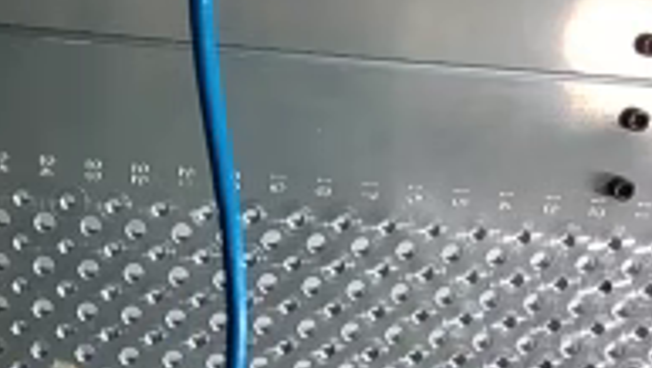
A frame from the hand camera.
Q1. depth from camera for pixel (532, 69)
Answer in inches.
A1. 17.4 in

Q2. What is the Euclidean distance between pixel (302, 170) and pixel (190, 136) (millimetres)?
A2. 50 mm

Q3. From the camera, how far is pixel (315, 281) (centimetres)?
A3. 45.6 cm

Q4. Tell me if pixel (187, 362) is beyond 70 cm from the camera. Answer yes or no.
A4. No

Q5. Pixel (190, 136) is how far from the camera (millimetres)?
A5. 434 mm

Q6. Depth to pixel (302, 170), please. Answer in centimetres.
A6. 44.2 cm

